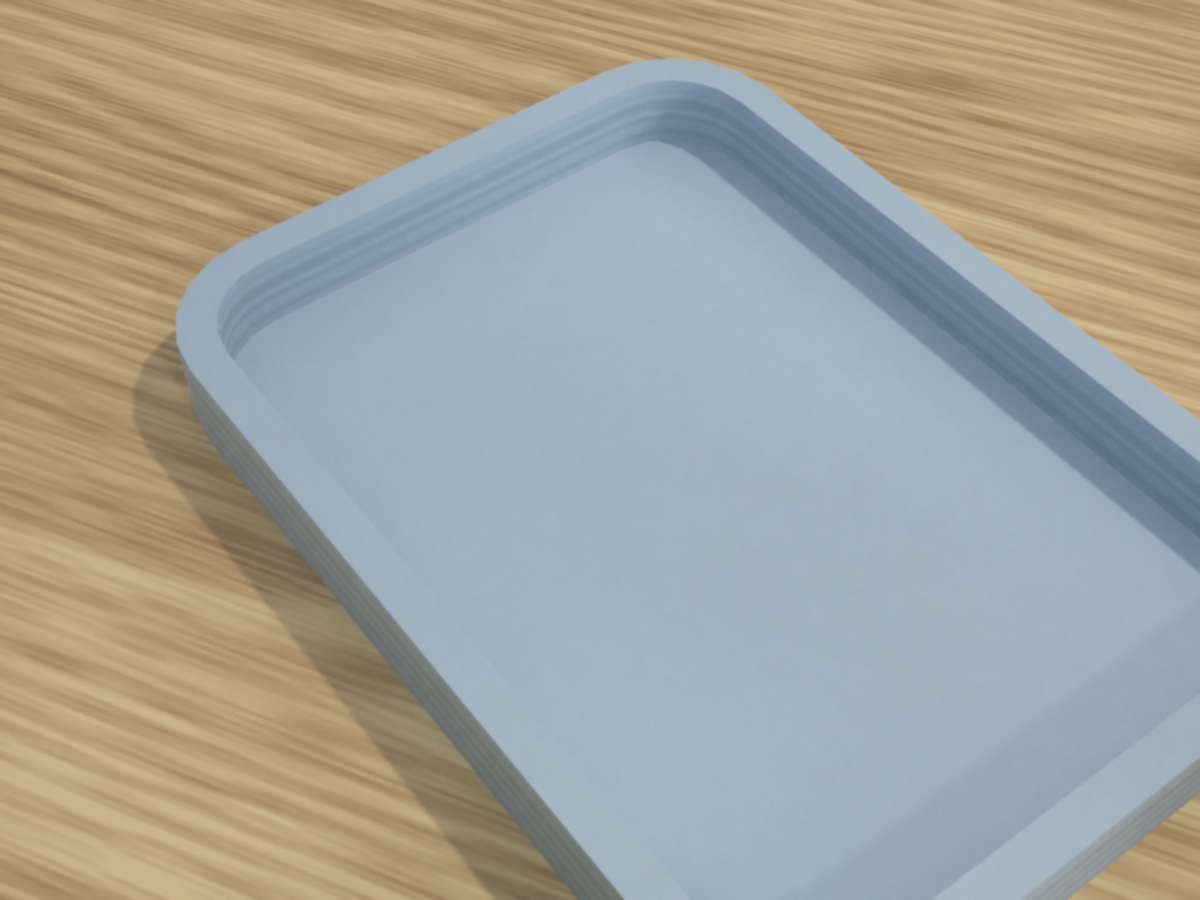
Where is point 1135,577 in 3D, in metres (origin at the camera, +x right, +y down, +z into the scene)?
(0.091, 0.022, 0.295)

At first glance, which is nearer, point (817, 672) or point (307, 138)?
point (817, 672)

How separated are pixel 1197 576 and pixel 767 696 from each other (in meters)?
0.078

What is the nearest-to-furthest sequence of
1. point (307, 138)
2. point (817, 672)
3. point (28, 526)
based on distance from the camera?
point (817, 672), point (28, 526), point (307, 138)

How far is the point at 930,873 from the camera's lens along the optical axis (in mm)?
259

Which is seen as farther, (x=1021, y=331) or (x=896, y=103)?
(x=896, y=103)

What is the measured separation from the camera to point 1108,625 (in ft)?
0.947

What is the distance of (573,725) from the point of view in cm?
27.6

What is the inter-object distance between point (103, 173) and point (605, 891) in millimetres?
201

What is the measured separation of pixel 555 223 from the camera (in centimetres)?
35.2

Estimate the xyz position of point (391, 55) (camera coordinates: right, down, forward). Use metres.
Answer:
(-0.047, -0.089, 0.393)

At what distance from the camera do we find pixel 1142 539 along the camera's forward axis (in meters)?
0.300

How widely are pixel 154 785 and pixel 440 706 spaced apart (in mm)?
47

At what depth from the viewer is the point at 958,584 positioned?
0.964 ft

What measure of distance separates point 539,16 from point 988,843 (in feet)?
0.738

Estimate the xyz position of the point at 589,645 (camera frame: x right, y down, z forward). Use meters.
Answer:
(-0.002, 0.032, 0.286)

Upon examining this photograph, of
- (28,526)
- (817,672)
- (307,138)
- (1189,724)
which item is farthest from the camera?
(307,138)

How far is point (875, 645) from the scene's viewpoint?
11.26 inches

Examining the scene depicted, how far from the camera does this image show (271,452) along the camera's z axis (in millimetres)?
292

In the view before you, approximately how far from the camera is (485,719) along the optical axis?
0.849 feet

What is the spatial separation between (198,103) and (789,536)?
6.77 inches
